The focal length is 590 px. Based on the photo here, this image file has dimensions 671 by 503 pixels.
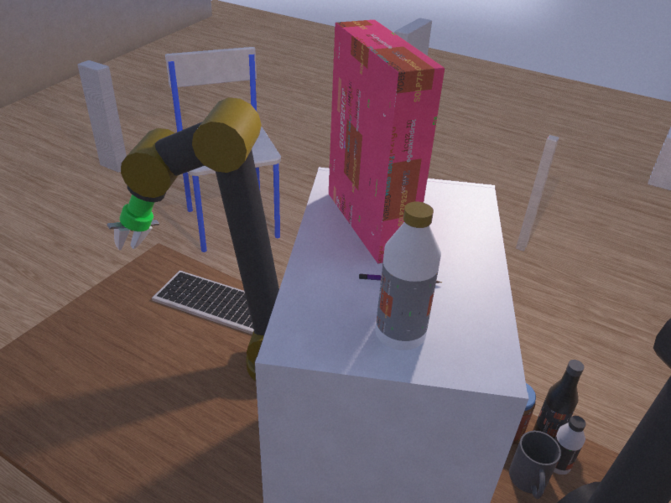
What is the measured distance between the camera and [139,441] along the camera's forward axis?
4.085ft

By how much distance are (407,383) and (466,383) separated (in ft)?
0.218

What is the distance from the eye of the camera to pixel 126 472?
118.7 centimetres

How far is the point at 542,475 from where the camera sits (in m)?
1.122

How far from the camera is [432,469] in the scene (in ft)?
2.415

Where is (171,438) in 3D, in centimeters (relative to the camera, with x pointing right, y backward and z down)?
(-35.1, -125.5, 39.9)

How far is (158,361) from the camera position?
1.423 m

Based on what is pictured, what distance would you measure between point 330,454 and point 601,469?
2.550 feet

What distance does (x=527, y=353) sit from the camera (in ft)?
8.040

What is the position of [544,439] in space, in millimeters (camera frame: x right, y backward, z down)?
(424, -1190, 382)

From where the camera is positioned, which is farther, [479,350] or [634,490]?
[634,490]

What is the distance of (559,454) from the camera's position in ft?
3.759

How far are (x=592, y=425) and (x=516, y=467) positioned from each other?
1171 millimetres

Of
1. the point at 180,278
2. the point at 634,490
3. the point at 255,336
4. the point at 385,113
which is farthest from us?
the point at 180,278

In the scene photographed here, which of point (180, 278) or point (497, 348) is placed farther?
point (180, 278)

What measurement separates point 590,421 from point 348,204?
5.759ft

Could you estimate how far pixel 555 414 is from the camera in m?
1.212

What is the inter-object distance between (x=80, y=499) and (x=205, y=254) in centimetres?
182.3

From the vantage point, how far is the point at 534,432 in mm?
1188

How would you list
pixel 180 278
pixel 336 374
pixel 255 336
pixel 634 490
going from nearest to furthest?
pixel 336 374, pixel 634 490, pixel 255 336, pixel 180 278

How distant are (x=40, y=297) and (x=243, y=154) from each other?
1982mm

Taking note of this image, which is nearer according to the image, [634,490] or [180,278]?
[634,490]

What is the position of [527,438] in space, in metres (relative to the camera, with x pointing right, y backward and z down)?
(0.393, -1.197, 0.382)
